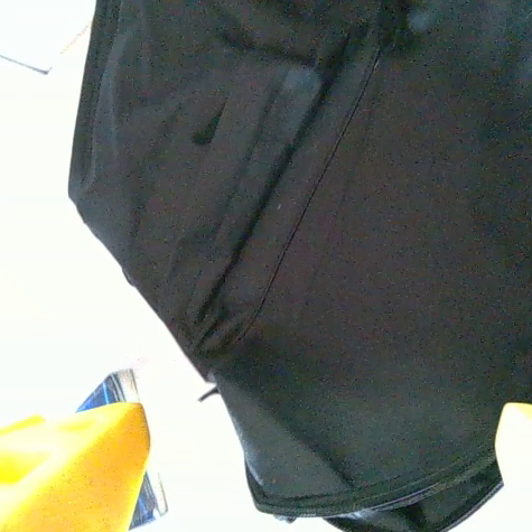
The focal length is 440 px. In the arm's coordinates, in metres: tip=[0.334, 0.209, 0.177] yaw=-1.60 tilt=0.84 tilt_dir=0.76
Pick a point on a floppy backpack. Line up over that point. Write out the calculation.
Floppy backpack: at (353, 258)
Where the gripper would land: (493, 369)
Offset right in the image ≈ -0.075 m
Offset up in the image ≈ 0.052 m
Image right, in the arm's axes = (cos(yaw), sin(yaw)) = (cos(-1.60), sin(-1.60)) = (-0.029, -1.000)
Image up, in the arm's axes = (-sin(yaw), cos(yaw)) = (1.000, -0.029)
Move = offset right * image right + offset up * image up = -0.075 * (-0.029, -1.000) + 0.052 * (1.000, -0.029) = (0.054, 0.073) m
New position = tip + move = (0.334, 0.209) + (0.054, 0.073) = (0.388, 0.282) m
Distance to move = sqrt(0.054^2 + 0.073^2) = 0.091 m
Lined up already (within 0.02 m)? 0.091 >= 0.02, so no
